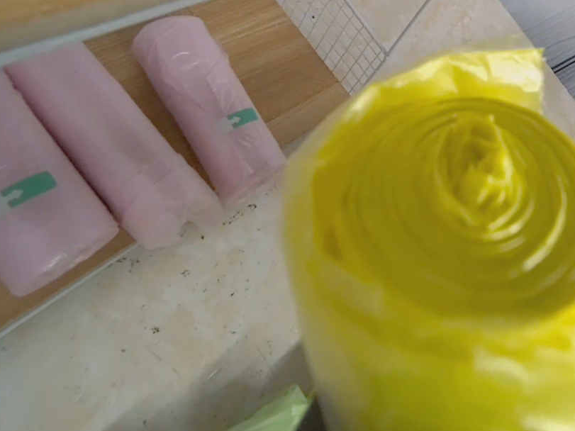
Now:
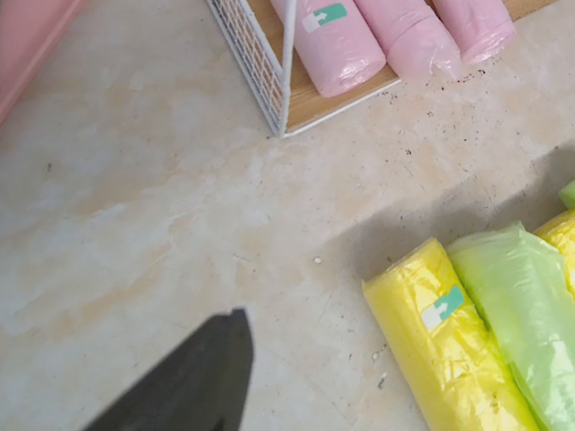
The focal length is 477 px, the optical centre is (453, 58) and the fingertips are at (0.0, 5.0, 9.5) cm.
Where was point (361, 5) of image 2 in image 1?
[82, 165]
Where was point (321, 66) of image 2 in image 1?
[14, 260]
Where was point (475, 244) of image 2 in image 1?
out of view
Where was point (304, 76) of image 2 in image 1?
out of view
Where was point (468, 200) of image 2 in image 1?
[237, 369]
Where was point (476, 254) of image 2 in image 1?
out of view
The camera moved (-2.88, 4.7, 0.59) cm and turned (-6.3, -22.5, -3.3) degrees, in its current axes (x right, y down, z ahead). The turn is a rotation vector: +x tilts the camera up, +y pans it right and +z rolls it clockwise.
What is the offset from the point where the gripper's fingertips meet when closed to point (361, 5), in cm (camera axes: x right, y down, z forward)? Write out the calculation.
Same point in image 1: (82, 165)
Lens distortion: small, but non-square pixels can throw off triangulation
Estimated depth ≈ 32.7 cm
Right of the camera ≈ -6.4 cm
Down from the camera ≈ -3.4 cm
From the fingertips = (right, down, depth) - fingertips = (-6.4, -3.4, 32.7) - (0.0, 5.0, 9.5) = (-6.4, -8.4, 23.2) cm
If I closed now, would that point be between the fingertips? no
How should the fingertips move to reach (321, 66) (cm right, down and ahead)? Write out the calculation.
Same point in image 1: (14, 260)
Lens distortion: small, but non-square pixels can throw off triangulation
Estimated depth ≈ 29.5 cm
Right of the camera = (x - centre x) × depth / focal length = (321 - 453) × 29.5 / 477 = -8.2 cm
Down from the camera = (y - centre y) × depth / focal length = (66 - 58) × 29.5 / 477 = 0.5 cm
From the fingertips = (right, down, depth) - fingertips = (-8.2, 0.5, 29.5) - (0.0, 5.0, 9.5) = (-8.2, -4.5, 20.0) cm
If I closed now, would that point be between the fingertips? no
